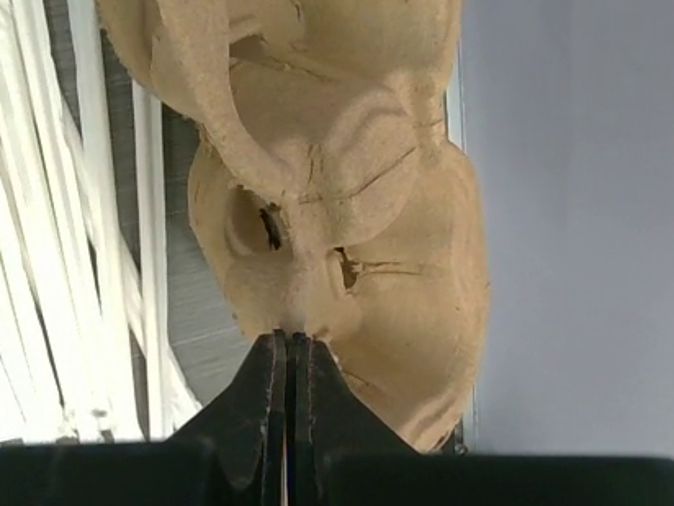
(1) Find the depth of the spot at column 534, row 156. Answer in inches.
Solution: 13.5 inches
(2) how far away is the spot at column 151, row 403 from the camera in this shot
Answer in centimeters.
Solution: 32.9 centimeters
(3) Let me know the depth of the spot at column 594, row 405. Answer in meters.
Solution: 0.350 meters
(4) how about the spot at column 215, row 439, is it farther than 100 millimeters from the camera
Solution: no
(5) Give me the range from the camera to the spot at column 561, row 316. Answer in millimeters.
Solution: 358 millimeters
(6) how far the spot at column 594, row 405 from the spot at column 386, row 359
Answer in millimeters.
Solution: 205 millimeters
